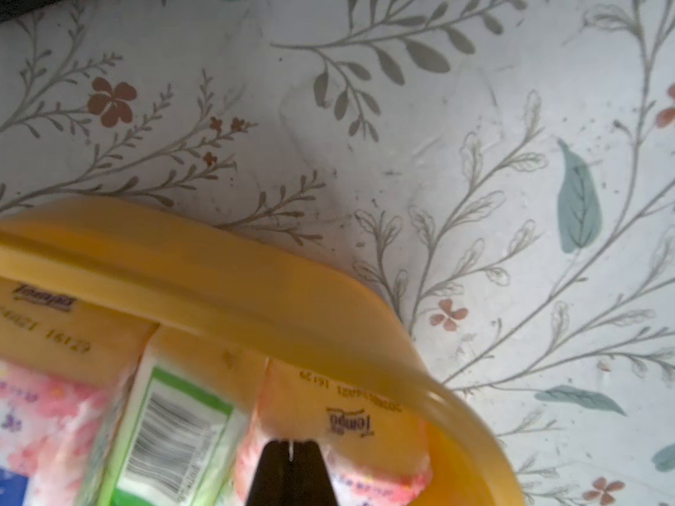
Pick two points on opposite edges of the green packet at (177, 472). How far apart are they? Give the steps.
Physical size ≈ 2.7 cm
Edges: (111, 451), (222, 487)
Apparent size = √((222 − 111)² + (487 − 451)²) = 117 px
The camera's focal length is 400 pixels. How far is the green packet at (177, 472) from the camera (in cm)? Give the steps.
Depth = focal length × physical size / apparent size = 400 × 2.7 / 117 = 9.2 cm
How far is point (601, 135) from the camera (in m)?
0.122
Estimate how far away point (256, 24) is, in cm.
11.7
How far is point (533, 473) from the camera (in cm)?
16.5
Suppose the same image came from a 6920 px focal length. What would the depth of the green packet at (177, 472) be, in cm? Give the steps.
Depth = focal length × physical size / apparent size = 6920 × 2.7 / 117 = 159.7 cm
